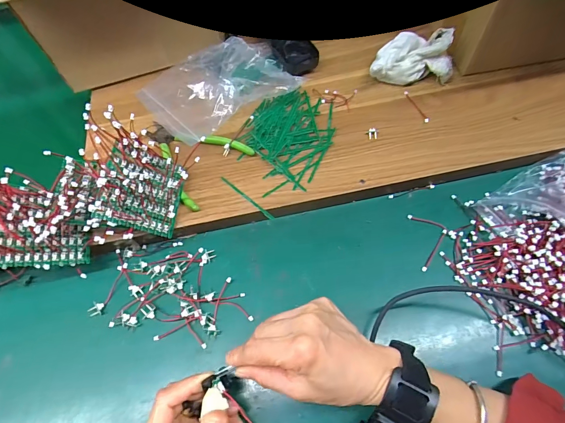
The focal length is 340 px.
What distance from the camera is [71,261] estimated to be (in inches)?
14.02

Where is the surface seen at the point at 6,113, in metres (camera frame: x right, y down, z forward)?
(-0.445, -0.158, 0.546)

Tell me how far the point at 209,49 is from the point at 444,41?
304mm

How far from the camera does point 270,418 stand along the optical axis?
321mm

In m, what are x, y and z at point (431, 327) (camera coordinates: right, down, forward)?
(0.155, 0.120, 0.351)

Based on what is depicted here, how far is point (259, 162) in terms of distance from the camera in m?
0.415

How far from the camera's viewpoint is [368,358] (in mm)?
269

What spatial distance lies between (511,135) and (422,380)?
0.326m

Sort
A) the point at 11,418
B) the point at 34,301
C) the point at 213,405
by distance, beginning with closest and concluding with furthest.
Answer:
1. the point at 213,405
2. the point at 11,418
3. the point at 34,301

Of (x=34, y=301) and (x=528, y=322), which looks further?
(x=34, y=301)

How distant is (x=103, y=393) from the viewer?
0.336 metres

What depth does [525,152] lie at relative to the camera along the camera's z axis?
16.23 inches

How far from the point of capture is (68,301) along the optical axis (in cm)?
37.4

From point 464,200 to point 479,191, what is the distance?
0.082 feet

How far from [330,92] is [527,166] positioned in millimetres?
262

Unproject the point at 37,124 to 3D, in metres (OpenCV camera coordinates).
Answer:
(-0.394, -0.140, 0.544)

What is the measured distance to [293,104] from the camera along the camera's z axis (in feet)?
1.483

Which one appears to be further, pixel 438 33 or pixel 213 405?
pixel 438 33

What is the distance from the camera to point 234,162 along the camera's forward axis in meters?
0.419

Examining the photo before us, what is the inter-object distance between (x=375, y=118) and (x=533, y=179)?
0.200 m

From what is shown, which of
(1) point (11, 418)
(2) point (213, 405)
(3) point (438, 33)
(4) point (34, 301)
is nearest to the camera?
(2) point (213, 405)

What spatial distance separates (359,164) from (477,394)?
9.99 inches
